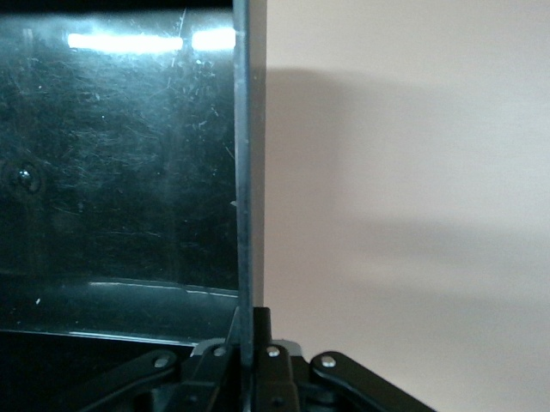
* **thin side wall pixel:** (244,172)
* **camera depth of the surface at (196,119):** 19 cm
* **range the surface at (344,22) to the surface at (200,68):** 16 cm
